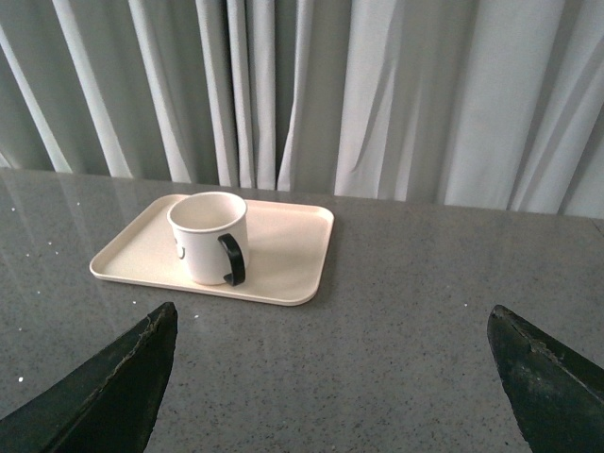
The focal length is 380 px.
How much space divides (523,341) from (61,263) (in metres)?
0.58

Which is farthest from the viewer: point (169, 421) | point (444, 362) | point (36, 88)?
point (36, 88)

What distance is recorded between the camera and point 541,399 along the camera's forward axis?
0.08m

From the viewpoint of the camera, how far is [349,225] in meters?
0.60

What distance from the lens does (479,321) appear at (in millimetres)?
424

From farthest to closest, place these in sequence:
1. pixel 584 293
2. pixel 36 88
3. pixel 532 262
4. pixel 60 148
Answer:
1. pixel 60 148
2. pixel 36 88
3. pixel 532 262
4. pixel 584 293

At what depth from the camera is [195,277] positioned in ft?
1.56

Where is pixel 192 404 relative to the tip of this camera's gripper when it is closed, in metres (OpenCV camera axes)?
(-0.108, 0.136, 0.240)

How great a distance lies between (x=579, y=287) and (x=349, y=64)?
431mm

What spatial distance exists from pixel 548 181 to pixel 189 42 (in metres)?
0.62

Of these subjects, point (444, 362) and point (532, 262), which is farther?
point (532, 262)

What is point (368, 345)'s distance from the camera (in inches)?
15.60

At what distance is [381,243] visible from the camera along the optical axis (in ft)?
1.82

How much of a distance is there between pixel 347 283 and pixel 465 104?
0.32 meters

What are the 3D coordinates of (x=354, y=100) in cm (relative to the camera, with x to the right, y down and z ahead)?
(7.9, -19.8, 57.0)

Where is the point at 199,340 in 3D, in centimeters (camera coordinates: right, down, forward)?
(-11.1, 11.8, 40.4)

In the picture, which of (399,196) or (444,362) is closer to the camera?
(444,362)

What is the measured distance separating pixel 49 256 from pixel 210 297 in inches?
10.50

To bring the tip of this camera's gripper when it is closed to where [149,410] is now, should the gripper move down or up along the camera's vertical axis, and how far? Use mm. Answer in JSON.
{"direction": "down", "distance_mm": 18}

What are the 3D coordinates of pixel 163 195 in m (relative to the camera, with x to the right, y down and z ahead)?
(-0.257, -0.065, 0.697)

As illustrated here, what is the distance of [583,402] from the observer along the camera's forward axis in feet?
0.23

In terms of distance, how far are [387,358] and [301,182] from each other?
39.7 centimetres

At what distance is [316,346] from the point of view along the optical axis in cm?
39.6

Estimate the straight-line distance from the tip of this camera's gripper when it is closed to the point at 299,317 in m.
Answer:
0.34

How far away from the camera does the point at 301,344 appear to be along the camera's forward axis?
1.306ft

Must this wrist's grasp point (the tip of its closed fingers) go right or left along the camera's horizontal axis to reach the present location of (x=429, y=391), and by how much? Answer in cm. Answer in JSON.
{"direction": "right", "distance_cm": 11.2}
